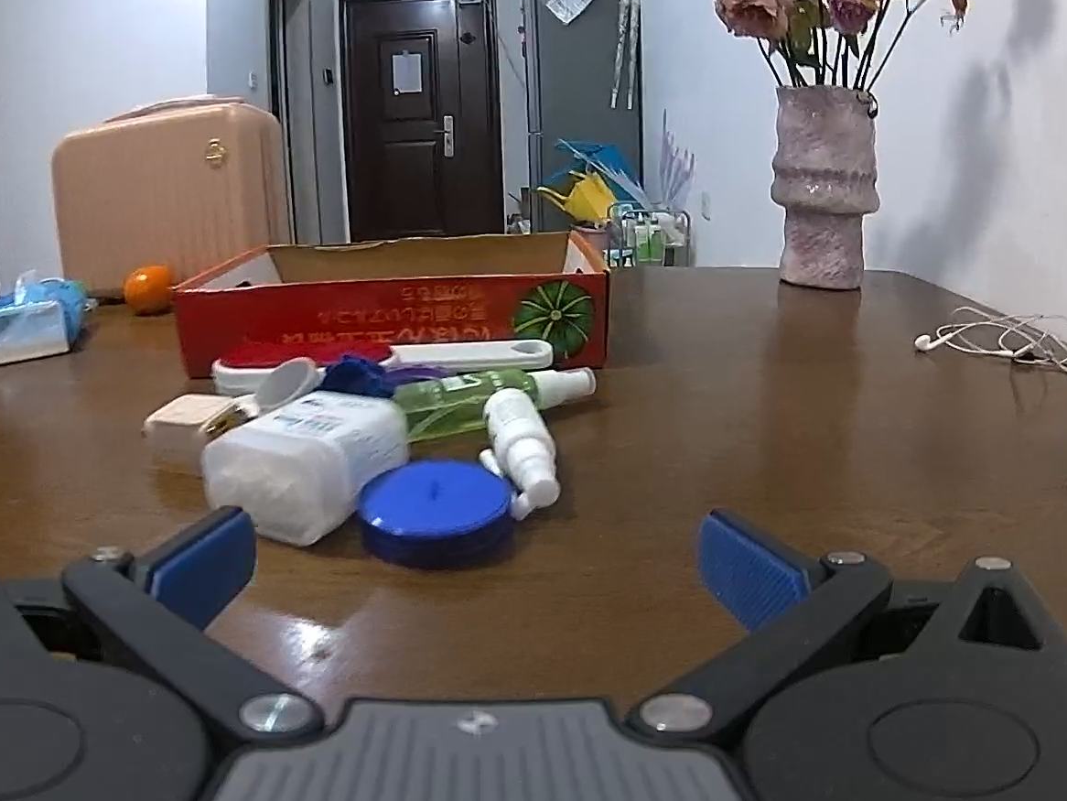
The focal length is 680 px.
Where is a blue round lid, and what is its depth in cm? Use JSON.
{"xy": [424, 500], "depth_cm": 28.5}
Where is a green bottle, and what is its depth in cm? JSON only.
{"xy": [444, 405], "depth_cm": 37.3}
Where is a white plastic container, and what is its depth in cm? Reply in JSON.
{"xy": [296, 467], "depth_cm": 27.8}
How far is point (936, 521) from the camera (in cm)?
26.5
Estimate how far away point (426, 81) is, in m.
4.846
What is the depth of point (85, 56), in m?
2.712
